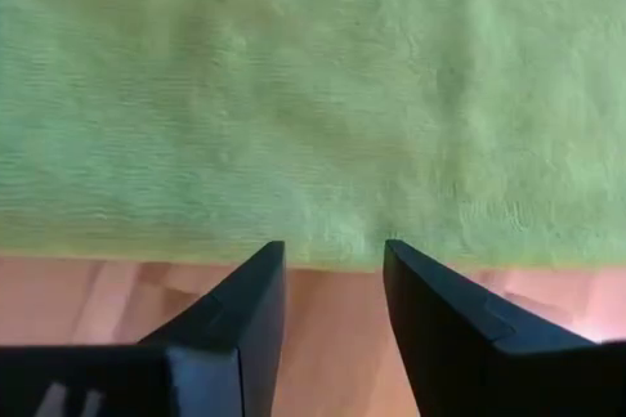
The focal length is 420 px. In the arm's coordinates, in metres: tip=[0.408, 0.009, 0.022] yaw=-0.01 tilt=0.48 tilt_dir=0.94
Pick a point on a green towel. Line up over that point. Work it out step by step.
Green towel: pixel (331, 102)
Spot straight below the gripper: (315, 249)
Gap right in the image ≈ 0.005 m
Gap up in the image ≈ 0.045 m
Image right, in the arm's axes = (cos(yaw), sin(yaw)) = (cos(-0.01), sin(-0.01)) = (1.000, -0.010)
Image up, in the arm's axes = (-sin(yaw), cos(yaw)) = (0.010, 1.000)
Move = gap right × image right + gap up × image up = 0.005 × (1.000, -0.010) + 0.045 × (0.010, 1.000) = (0.005, 0.045) m
Goal = tip + move = (0.408, 0.009) + (0.005, 0.045) = (0.413, 0.054) m
Length of the move = √(0.005² + 0.045²) = 0.045 m
Lined up already (within 0.02 m)? 0.045 ≥ 0.02, so no
